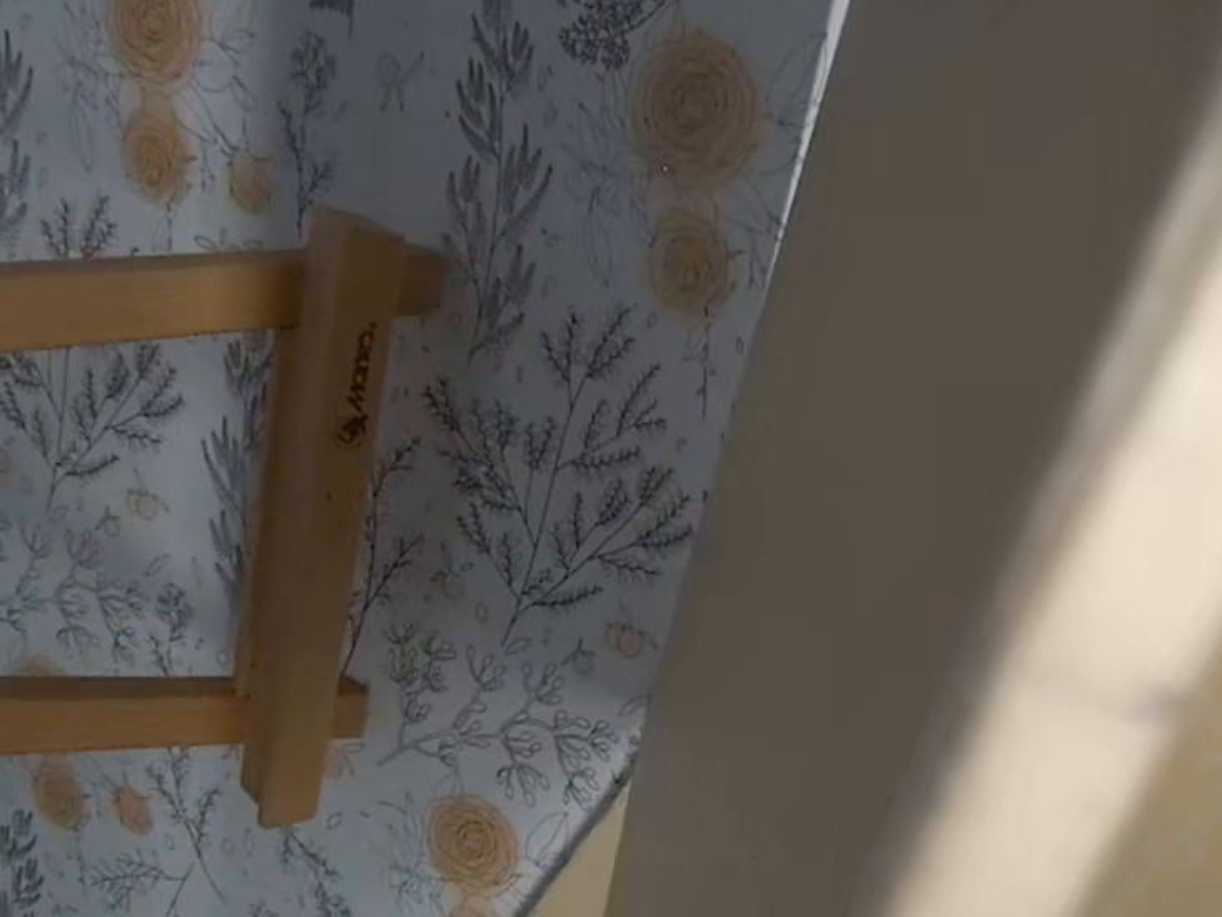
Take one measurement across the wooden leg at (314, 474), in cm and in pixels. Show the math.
Actual span ≈ 19.1 cm
Edge pixels: (263, 821), (353, 219)
Apparent span = sqrt((353 - 263)^2 + (821 - 219)^2) = 609 px
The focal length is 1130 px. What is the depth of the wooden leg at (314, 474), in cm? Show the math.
Depth = focal length * actual span / apparent span = 1130 * 19.1 / 609 = 35.4 cm
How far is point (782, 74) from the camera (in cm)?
32.9
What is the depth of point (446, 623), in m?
0.41
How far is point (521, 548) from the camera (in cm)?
39.6
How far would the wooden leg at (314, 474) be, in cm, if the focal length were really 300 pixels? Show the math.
Depth = focal length * actual span / apparent span = 300 * 19.1 / 609 = 9.4 cm
